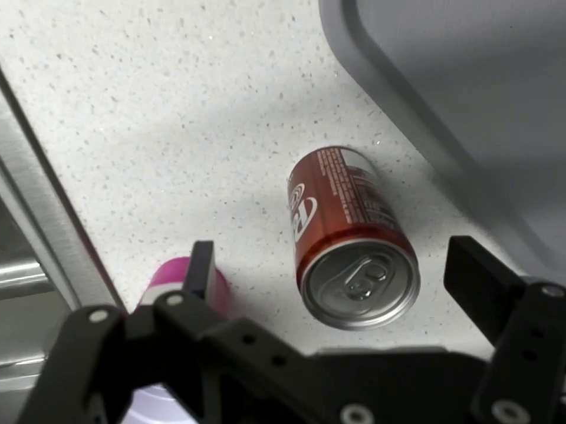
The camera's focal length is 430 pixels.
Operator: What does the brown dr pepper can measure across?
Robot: 2.0 in.
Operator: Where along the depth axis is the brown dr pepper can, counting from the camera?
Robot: 7.2 in.
